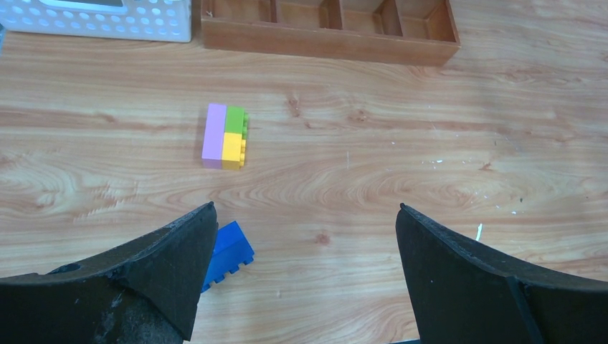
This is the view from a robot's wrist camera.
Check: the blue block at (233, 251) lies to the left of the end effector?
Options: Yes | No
Yes
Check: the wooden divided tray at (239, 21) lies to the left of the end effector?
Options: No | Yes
Yes
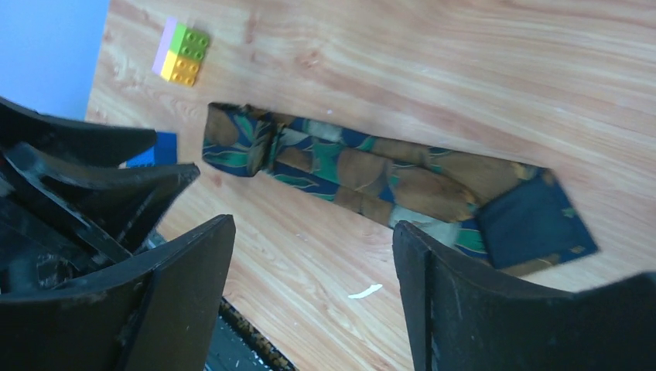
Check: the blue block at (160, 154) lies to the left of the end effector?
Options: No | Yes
Yes
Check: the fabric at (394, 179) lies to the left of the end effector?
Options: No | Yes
No
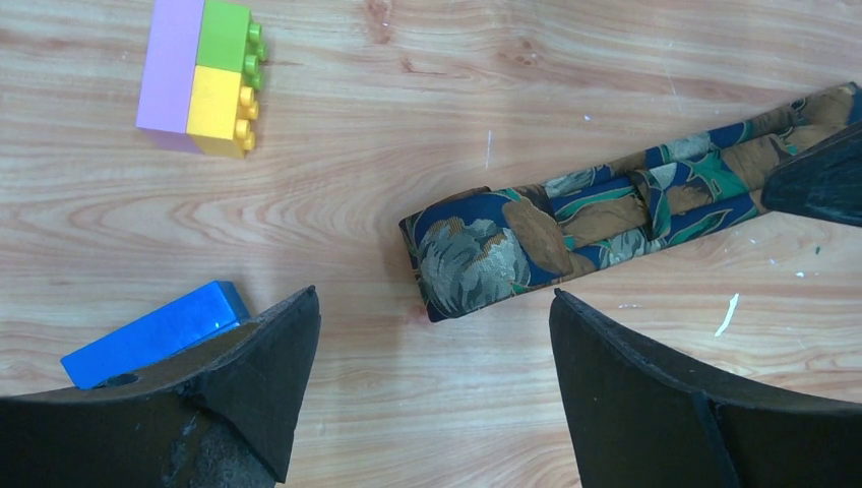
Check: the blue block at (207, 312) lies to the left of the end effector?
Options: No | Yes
Yes
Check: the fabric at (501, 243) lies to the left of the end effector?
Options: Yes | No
No
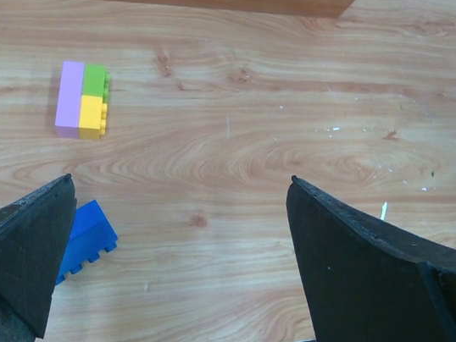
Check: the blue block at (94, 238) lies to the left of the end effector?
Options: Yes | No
Yes
